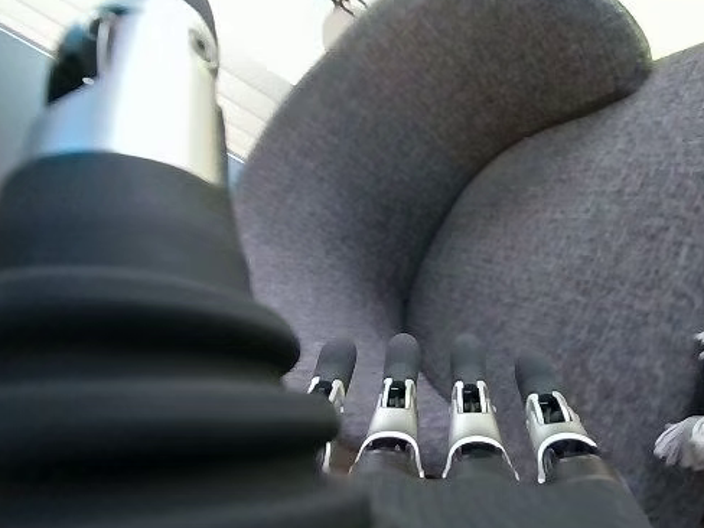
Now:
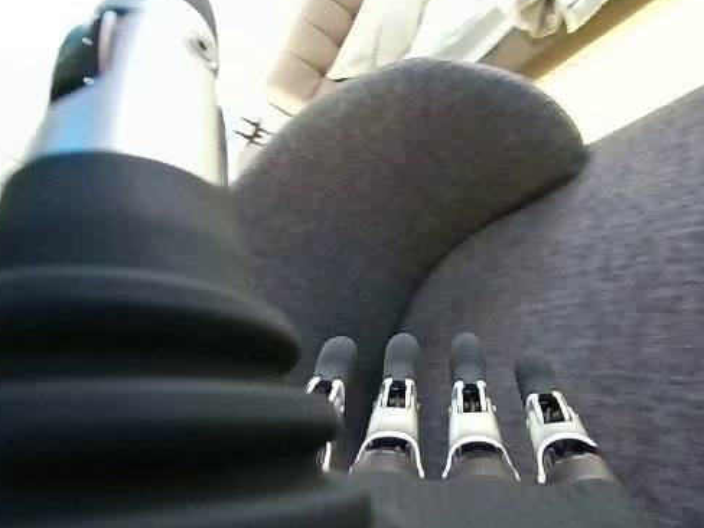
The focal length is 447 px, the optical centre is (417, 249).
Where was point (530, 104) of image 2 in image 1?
[599, 15]
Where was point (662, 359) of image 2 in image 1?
[631, 276]
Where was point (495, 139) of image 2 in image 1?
[558, 47]
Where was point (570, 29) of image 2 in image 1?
out of view
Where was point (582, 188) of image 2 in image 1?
[631, 108]
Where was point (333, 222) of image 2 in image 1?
[401, 111]
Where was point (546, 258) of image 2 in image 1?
[576, 174]
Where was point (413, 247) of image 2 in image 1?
[470, 142]
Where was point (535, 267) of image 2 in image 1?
[566, 181]
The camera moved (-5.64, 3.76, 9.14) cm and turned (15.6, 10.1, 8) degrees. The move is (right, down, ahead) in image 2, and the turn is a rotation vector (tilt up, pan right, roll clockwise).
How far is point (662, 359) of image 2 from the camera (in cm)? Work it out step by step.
Match in image 1: (631, 276)
Lens distortion: small
Corrected for the turn = (631, 276) rotated by (-15.6, -10.1, -8) degrees = (558, 372)
Parallax in x = 558 - 662 = -104 px
Pixels from centre = 558 - 417 = 141 px
Depth = (focal length × move right - pixels from centre × move ahead) / parallax = (447 × (-5.64) - 141 × 9.14) / (-104) = (-2521.08 - 1288.74) / (-104) = -3809.82 / (-104) = 36.6 cm
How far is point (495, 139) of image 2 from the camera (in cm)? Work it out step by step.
Match in image 1: (558, 47)
Lens distortion: small
Corrected for the turn = (558, 47) rotated by (-15.6, -10.1, -8) degrees = (449, 174)
Parallax in x = 449 - 495 = -46 px
Pixels from centre = 449 - 417 = 32 px
Depth = (focal length × move right - pixels from centre × move ahead) / parallax = (447 × (-5.64) - 32 × 9.14) / (-46) = (-2521.08 - 292.48) / (-46) = -2813.56 / (-46) = 61.2 cm
